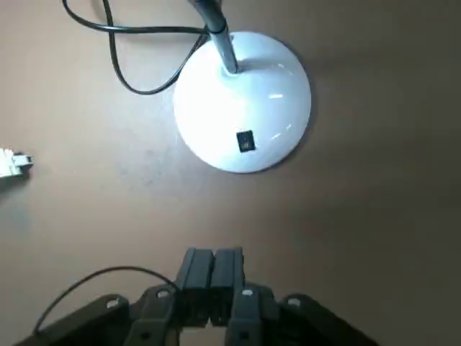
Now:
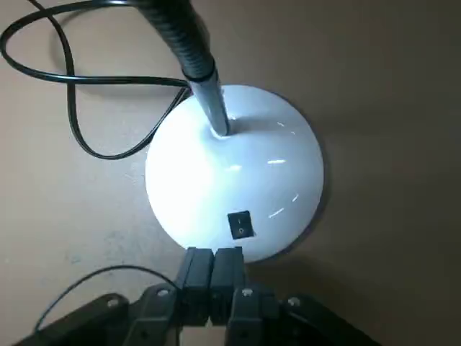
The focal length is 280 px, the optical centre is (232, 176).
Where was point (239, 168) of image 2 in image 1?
[246, 100]
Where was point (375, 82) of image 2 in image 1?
[360, 28]
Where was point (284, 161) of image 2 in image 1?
[281, 95]
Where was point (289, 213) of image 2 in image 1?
[284, 136]
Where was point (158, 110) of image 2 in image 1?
[182, 53]
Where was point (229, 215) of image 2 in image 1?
[237, 134]
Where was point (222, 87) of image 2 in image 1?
[233, 34]
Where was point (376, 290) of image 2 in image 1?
[347, 196]
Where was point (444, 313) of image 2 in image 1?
[396, 212]
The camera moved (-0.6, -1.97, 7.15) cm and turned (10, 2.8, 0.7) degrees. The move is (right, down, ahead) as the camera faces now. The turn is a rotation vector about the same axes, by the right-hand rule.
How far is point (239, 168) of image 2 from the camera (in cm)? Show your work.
Match in image 1: (246, 100)
Lens distortion: small
Corrected for the turn = (246, 100) rotated by (-10, -2.8, -0.7) degrees = (231, 151)
Parallax in y = 151 - 168 = -17 px
Pixels from centre = 151 - 176 = -25 px
Depth = (focal length × move down - pixels from centre × move ahead) / parallax = (280 × (-1.97) - (-25) × 7.15) / (-17) = (-551.6 - (-178.75)) / (-17) = -372.85 / (-17) = 21.9 cm
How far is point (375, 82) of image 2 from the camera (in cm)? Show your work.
Match in image 1: (360, 28)
Lens distortion: small
Corrected for the turn = (360, 28) rotated by (-10, -2.8, -0.7) degrees = (334, 87)
Parallax in x = 334 - 375 = -41 px
Pixels from centre = 334 - 232 = 102 px
Depth = (focal length × move right - pixels from centre × move ahead) / parallax = (280 × (-0.6) - 102 × 7.15) / (-41) = (-168 - 729.3) / (-41) = -897.3 / (-41) = 21.9 cm
